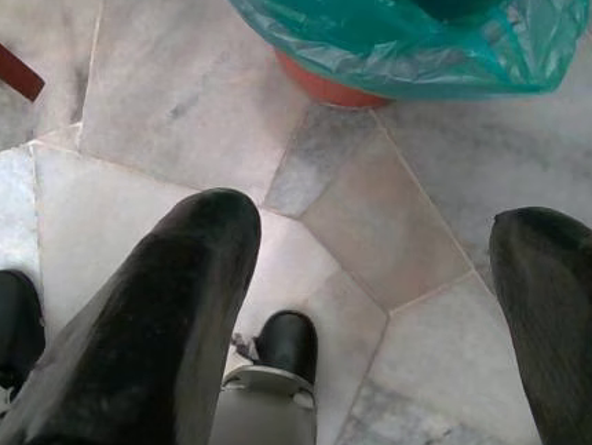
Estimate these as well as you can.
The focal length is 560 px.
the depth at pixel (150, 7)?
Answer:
Along the camera's viewing axis, pixel (150, 7) is 67 cm out.
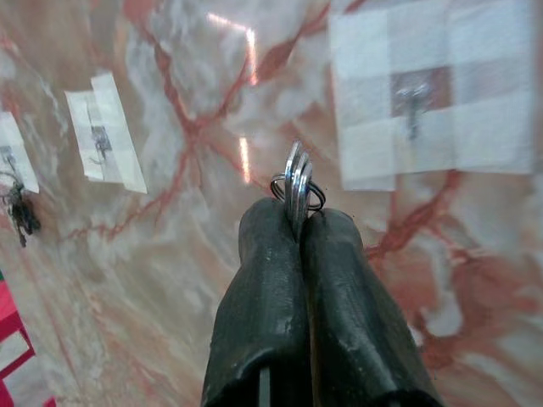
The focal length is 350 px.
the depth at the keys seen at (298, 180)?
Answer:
Along the camera's viewing axis, the keys seen at (298, 180) is 9 cm out.
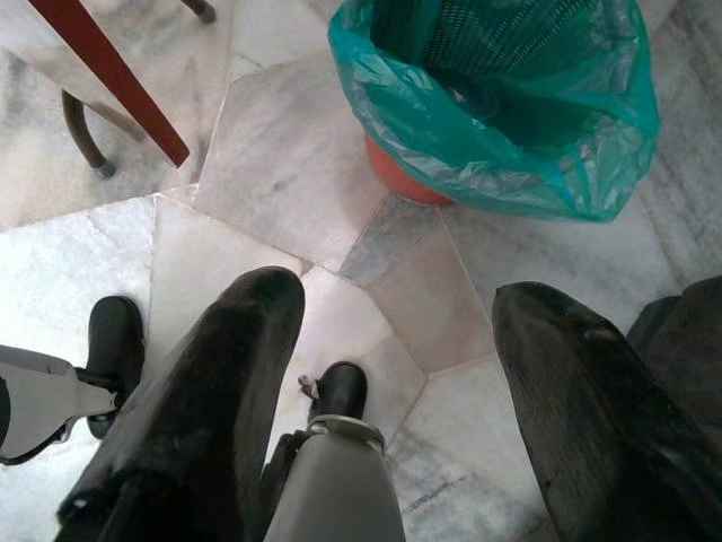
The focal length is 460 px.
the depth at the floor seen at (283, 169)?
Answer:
Along the camera's viewing axis, the floor seen at (283, 169) is 66 cm out.
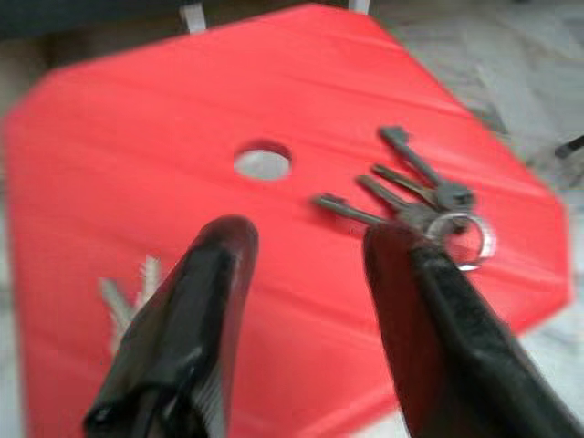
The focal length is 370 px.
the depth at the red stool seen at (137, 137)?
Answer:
Along the camera's viewing axis, the red stool seen at (137, 137) is 21 cm out.
